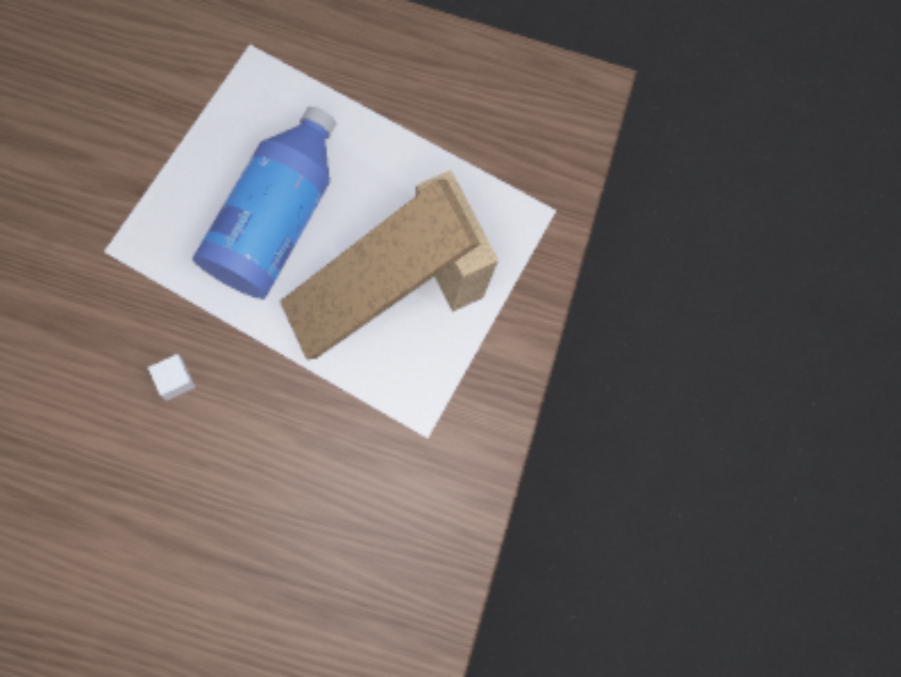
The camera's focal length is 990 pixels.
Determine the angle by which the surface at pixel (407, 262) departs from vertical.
48 deg
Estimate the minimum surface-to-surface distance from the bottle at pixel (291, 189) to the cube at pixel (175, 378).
7.5 centimetres
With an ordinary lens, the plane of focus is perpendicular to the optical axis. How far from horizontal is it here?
14 deg
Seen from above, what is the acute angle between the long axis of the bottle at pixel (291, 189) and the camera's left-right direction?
64 deg
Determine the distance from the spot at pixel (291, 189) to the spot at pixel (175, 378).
18.3 centimetres
